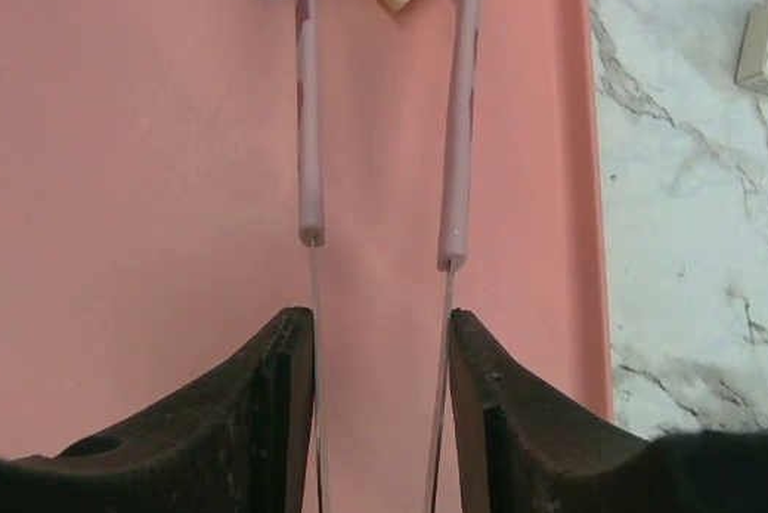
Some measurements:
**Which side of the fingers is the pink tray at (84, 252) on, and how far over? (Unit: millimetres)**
Left: 93 millimetres.

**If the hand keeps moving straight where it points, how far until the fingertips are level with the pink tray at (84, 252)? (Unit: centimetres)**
4 centimetres.

